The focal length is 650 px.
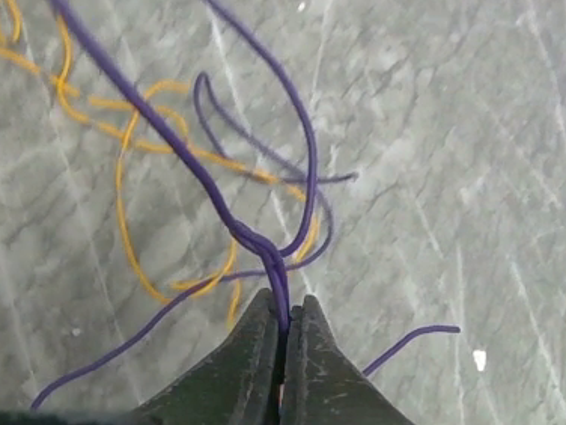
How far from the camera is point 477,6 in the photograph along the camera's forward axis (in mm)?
371

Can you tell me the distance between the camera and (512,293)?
0.32 metres

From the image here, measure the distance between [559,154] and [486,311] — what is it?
4.92 inches

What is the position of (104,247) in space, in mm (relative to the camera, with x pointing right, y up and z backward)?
(-59, -12, -220)

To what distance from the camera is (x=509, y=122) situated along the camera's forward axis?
0.36 m

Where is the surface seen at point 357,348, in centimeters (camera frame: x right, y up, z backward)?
(3.1, -5.6, -26.3)

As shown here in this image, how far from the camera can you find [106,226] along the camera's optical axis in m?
0.22

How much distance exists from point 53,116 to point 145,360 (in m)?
0.09

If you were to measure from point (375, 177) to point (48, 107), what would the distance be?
0.14 m

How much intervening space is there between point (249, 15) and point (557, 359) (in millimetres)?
229

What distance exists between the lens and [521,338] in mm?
318

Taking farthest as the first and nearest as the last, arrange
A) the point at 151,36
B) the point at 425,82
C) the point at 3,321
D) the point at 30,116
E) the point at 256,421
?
the point at 425,82, the point at 151,36, the point at 30,116, the point at 3,321, the point at 256,421

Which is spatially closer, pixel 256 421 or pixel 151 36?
pixel 256 421

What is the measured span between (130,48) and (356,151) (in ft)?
0.35

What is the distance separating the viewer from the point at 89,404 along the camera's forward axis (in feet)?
0.67

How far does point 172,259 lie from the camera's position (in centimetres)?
23.1

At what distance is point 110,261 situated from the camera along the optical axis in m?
0.22

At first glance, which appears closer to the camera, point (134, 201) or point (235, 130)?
point (134, 201)

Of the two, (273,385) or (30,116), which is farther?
(30,116)

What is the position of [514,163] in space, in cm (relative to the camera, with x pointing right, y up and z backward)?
(12.7, 2.7, -35.1)

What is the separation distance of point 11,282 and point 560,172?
0.992 ft

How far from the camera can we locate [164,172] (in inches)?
9.40

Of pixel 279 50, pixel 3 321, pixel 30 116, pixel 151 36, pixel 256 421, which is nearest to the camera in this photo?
pixel 256 421
